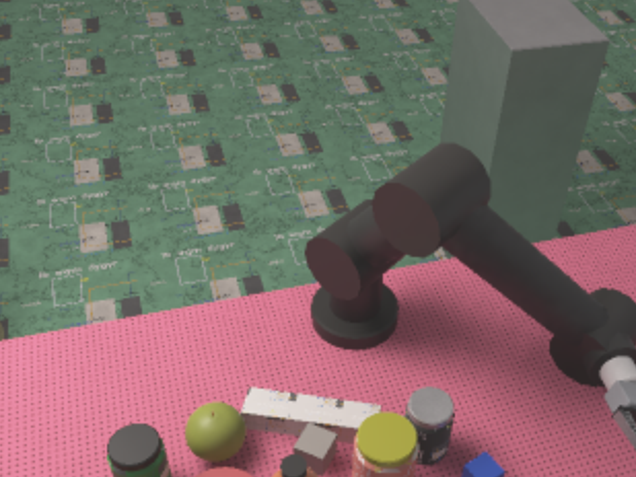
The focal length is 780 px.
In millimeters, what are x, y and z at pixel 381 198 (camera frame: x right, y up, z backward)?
(81, 50, -979)

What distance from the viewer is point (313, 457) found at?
1.032 metres

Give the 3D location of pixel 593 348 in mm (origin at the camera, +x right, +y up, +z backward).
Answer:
(406, -162, -1106)

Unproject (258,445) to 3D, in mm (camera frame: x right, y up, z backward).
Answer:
(-82, -290, -1093)

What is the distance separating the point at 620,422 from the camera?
100.2 cm

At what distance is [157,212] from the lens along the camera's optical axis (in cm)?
289.2

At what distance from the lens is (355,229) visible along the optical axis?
1.097 m

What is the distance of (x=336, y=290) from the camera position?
3.795ft

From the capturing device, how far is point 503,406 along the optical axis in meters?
1.135

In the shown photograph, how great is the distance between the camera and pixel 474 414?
112.5 centimetres

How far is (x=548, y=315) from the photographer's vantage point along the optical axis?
108.1 centimetres

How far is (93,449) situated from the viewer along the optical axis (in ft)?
3.589
